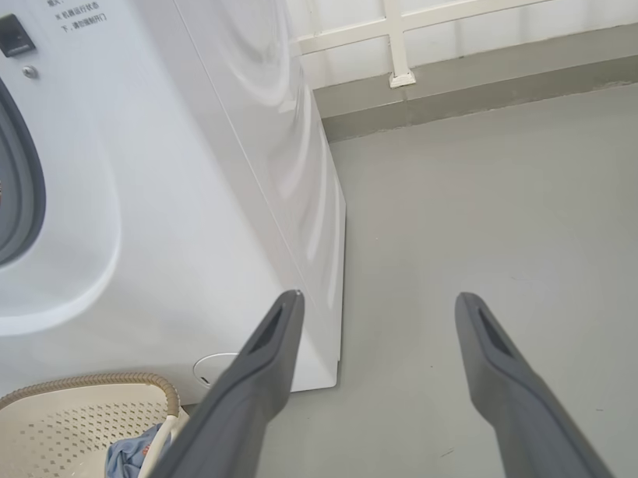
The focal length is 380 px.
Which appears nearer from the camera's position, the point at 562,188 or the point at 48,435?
the point at 48,435

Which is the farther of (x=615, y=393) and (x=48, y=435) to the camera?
(x=48, y=435)

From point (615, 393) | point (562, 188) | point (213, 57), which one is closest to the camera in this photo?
point (213, 57)

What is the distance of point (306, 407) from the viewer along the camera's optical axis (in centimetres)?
49.3

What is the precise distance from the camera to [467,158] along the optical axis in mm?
797

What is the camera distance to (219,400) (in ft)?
0.23

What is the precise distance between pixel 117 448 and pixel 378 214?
529mm

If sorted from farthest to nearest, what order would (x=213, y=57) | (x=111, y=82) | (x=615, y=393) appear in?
(x=615, y=393) → (x=213, y=57) → (x=111, y=82)

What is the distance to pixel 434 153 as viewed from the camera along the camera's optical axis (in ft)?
2.79

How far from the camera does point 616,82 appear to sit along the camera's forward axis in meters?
0.82

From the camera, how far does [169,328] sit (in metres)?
0.41

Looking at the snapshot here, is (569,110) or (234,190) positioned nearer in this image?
(234,190)

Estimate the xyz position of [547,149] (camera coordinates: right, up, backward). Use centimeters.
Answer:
(46.5, 18.5, -73.6)

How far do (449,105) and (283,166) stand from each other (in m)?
0.67

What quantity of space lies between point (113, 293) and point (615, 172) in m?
0.78

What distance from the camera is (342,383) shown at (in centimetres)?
49.9

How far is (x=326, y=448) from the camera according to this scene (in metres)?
0.45

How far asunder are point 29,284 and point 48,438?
0.23m

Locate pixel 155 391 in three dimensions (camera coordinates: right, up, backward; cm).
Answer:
(-18.2, -17.2, -45.2)

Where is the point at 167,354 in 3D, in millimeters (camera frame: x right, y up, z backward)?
(-167, -129, -448)

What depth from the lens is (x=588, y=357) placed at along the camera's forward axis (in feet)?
1.36

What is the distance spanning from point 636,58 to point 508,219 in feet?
1.92

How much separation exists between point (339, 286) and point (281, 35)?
351 mm
